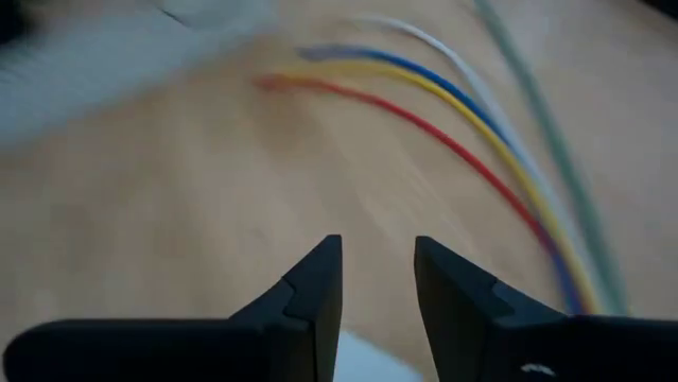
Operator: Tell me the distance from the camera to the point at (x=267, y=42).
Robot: Around 32.5 centimeters.
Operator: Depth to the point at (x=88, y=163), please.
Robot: Roughly 29.4 centimeters.
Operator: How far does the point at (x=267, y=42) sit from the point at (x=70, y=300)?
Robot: ~25.9 centimeters
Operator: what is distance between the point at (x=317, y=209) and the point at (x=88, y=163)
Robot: Best guess: 21.2 centimeters.
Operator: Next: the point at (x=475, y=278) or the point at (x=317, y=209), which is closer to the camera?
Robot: Should be the point at (x=475, y=278).
